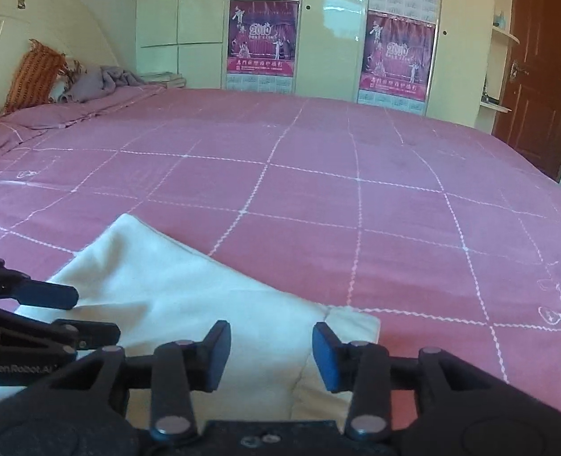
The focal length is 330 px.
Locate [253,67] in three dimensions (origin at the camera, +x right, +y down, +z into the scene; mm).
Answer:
(-164, -1021, 1925)

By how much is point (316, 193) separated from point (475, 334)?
32.7 cm

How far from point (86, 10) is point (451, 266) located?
6.502ft

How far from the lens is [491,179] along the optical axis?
692 mm

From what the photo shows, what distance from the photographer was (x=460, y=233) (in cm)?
46.7

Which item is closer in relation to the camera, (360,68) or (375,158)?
(375,158)

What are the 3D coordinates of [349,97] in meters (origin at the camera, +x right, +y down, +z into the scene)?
(0.435, -0.824, 1.954)

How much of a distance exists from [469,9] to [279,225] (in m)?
2.124

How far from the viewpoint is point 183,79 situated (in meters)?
1.953

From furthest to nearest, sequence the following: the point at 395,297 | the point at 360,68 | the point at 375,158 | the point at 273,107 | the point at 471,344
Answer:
the point at 360,68
the point at 273,107
the point at 375,158
the point at 395,297
the point at 471,344

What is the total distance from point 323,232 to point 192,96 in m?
1.057

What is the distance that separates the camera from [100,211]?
1.507ft

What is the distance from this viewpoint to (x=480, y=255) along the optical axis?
42.0cm

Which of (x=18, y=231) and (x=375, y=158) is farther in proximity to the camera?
(x=375, y=158)

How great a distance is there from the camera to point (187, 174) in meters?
0.569

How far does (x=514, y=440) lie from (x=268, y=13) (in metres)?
2.174

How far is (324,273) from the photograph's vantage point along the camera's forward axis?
0.368m

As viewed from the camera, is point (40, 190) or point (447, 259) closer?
point (447, 259)

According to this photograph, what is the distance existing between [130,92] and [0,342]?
4.785ft

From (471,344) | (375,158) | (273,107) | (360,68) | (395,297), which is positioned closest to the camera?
(471,344)

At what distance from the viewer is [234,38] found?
1.837 m

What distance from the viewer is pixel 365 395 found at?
0.066 metres

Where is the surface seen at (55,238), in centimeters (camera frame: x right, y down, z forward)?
(-31.5, 1.0, 38.8)
